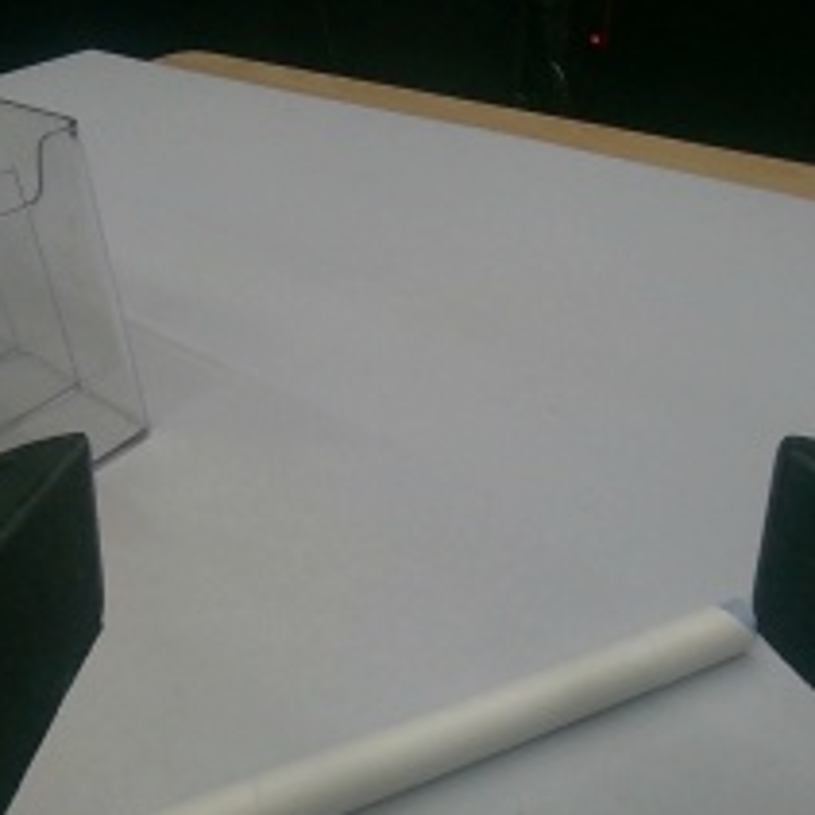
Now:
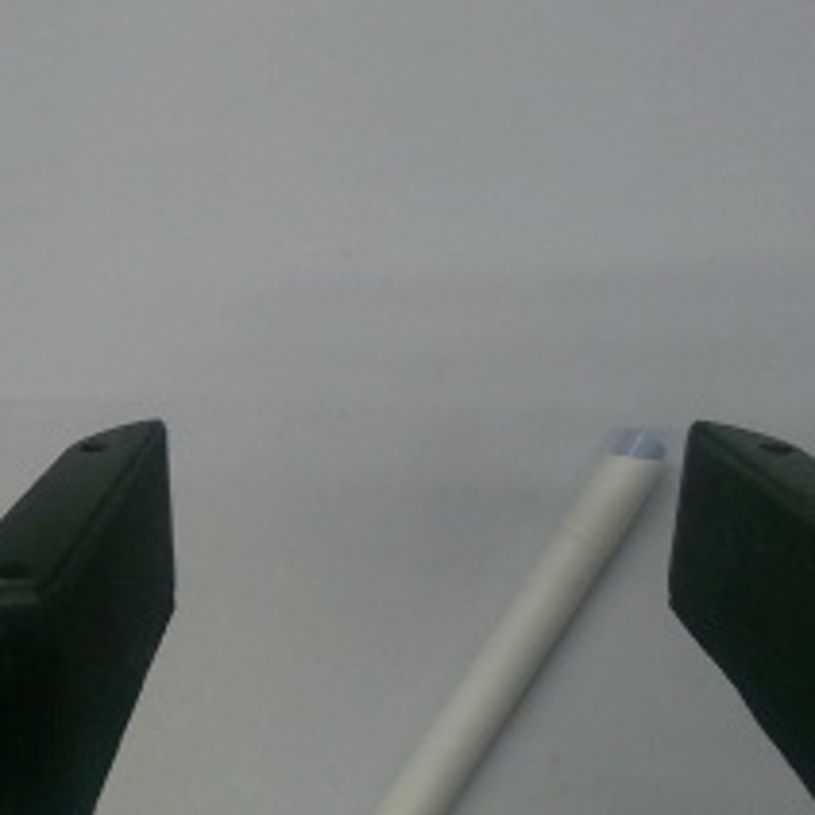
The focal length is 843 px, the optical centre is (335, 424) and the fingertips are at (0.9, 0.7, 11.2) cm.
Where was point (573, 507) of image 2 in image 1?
[659, 626]
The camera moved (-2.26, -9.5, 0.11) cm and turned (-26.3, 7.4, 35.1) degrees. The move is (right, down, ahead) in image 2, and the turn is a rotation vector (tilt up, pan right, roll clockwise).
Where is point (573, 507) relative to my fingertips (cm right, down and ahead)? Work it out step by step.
Match in image 1: (659, 626)
Lens distortion: small
With the camera's turn undone = (659, 626) rotated by (26.3, -7.4, -35.1) degrees = (495, 62)
Disparity in y = 62 - 507 = -445 px
Pixels from centre = 62 - 424 = -362 px
Depth = (focal length × move down - pixels from centre × move ahead) / disparity = (843 × (-9.5) - (-362) × 0.11) / (-445) = (-8008.5 - (-39.82)) / (-445) = -7968.68 / (-445) = 17.9 cm
Right of the camera = (x - centre x) × depth / focal length = (573 - 335) × 17.9 / 843 = 5.1 cm
Down from the camera = (y - centre y) × depth / focal length = (507 - 424) × 17.9 / 843 = 1.8 cm
Offset = (right, down, depth) - fingertips = (5.1, 1.8, 17.9) - (0.9, 0.7, 11.2) = (4.2, 1.1, 6.7) cm
Would closing now pinch that exact spot? no
